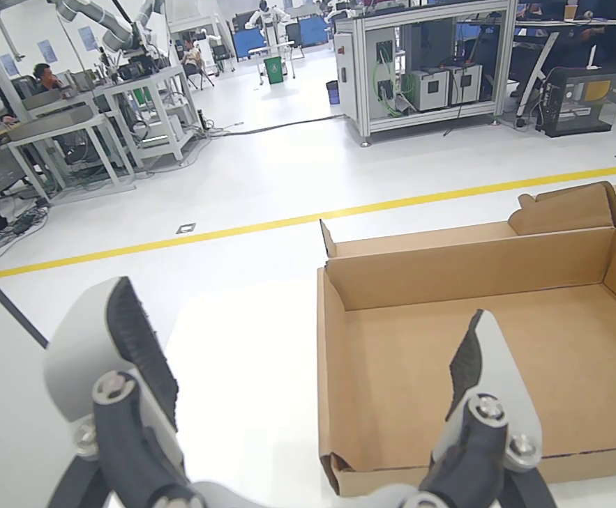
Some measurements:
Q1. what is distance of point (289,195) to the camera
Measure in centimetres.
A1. 248

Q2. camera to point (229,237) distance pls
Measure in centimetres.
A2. 213

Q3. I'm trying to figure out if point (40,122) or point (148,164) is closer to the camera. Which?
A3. point (40,122)

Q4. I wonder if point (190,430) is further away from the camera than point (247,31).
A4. No

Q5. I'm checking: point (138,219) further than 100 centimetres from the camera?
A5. Yes

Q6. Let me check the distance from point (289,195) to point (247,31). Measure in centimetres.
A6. 520

